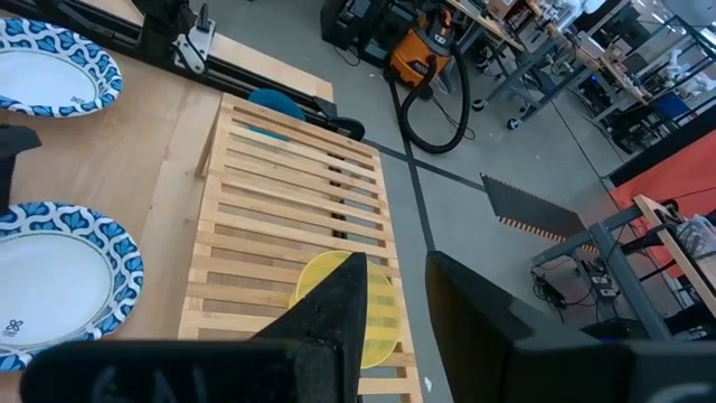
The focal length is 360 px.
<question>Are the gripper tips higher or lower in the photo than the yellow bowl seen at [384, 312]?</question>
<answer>higher</answer>
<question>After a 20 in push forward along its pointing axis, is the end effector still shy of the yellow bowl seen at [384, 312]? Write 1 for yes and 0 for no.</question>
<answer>0</answer>
